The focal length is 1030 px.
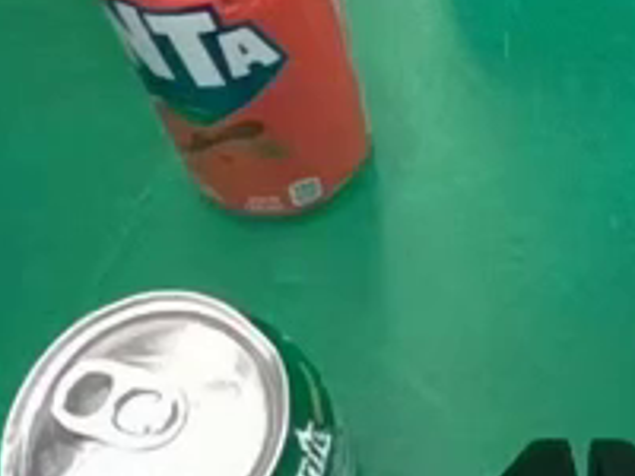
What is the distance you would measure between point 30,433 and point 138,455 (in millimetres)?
21

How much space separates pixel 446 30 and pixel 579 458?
0.179 meters

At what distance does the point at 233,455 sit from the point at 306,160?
0.155m

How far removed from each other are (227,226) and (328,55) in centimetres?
8.3

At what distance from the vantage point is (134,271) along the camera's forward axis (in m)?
0.363

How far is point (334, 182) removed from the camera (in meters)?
0.353

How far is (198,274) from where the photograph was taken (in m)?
0.358

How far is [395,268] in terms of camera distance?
0.346 m

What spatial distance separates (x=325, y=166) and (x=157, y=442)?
0.161 meters

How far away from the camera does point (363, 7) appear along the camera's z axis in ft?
1.326

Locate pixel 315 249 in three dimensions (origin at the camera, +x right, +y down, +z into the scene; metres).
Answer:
(0.001, 0.004, 0.355)

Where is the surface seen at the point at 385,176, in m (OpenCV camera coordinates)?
(0.025, -0.021, 0.364)

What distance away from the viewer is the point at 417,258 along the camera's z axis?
34.6 cm

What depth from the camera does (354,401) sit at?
32.5cm

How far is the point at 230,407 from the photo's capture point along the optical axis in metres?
0.200

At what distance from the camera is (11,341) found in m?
0.358

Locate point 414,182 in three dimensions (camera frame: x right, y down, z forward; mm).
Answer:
(35, -19, 361)

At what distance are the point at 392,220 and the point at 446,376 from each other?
61 millimetres
